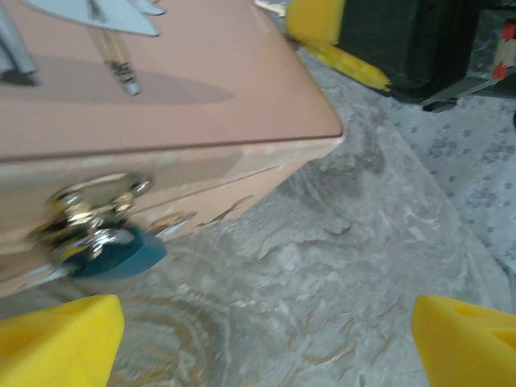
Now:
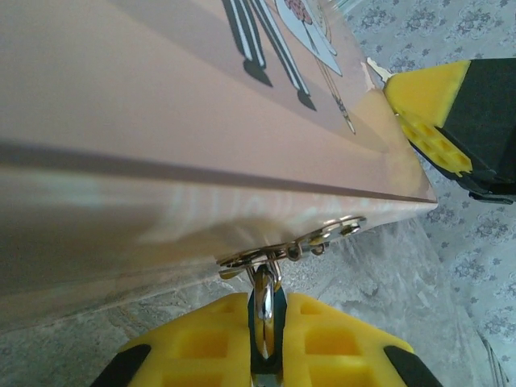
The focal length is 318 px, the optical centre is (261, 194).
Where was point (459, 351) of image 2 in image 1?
[464, 279]
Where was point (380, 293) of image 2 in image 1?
[354, 231]
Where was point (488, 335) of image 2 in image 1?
[510, 262]
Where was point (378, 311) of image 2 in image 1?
[349, 248]
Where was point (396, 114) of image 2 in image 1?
[302, 45]
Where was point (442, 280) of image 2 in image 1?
[447, 213]
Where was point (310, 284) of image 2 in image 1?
[255, 228]
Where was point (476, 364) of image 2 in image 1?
[488, 290]
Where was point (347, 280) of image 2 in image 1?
[306, 221]
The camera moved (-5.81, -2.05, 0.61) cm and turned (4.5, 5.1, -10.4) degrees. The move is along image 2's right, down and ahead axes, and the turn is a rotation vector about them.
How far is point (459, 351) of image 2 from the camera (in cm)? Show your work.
Same point in image 1: (464, 279)
Lens distortion: small
Corrected for the turn = (464, 279) rotated by (-4.5, -5.1, 10.4) degrees = (411, 334)
Parallax in x = 411 - 459 = -48 px
Pixels from centre = 411 - 261 = 150 px
Depth = (focal length × move right - pixels from centre × move ahead) / parallax = (318 × (-5.81) - 150 × 0.61) / (-48) = (-1847.58 - 91.5) / (-48) = -1939.08 / (-48) = 40.4 cm
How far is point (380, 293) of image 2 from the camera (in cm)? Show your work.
Same point in image 1: (354, 231)
Lens distortion: small
Corrected for the turn = (354, 231) rotated by (-4.5, -5.1, 10.4) degrees = (315, 269)
Parallax in x = 315 - 380 = -65 px
Pixels from centre = 315 - 261 = 54 px
Depth = (focal length × move right - pixels from centre × move ahead) / parallax = (318 × (-5.81) - 54 × 0.61) / (-65) = (-1847.58 - 32.94) / (-65) = -1880.52 / (-65) = 28.9 cm
